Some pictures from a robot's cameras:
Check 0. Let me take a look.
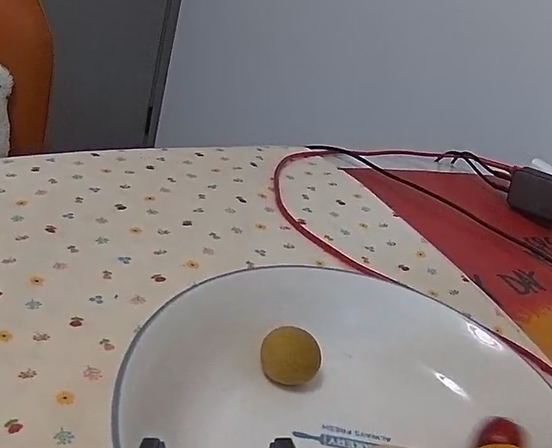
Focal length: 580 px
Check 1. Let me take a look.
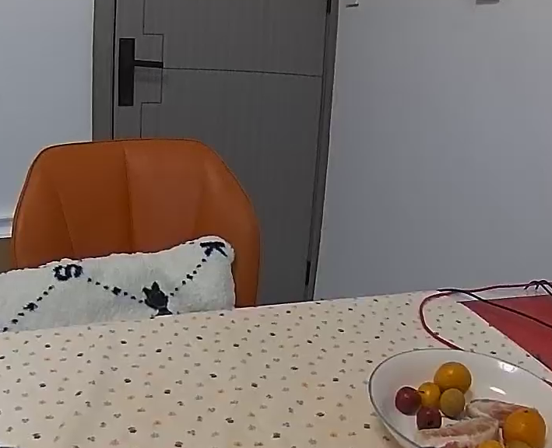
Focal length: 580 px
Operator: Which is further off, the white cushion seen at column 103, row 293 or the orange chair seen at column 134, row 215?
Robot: orange chair
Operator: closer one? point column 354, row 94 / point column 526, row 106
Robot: point column 526, row 106
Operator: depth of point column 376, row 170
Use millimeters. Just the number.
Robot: 1948
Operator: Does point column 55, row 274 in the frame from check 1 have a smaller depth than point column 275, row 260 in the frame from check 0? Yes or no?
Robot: No
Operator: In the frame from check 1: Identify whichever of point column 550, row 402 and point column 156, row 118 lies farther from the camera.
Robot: point column 156, row 118
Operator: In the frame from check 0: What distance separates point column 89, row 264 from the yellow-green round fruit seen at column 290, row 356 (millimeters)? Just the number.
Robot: 132
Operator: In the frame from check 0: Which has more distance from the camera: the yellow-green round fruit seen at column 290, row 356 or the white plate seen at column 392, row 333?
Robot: white plate
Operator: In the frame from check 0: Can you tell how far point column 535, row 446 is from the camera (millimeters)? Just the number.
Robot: 236
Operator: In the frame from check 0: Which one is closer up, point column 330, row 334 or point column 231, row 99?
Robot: point column 330, row 334
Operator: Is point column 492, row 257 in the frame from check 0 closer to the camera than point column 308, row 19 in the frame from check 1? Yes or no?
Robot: Yes
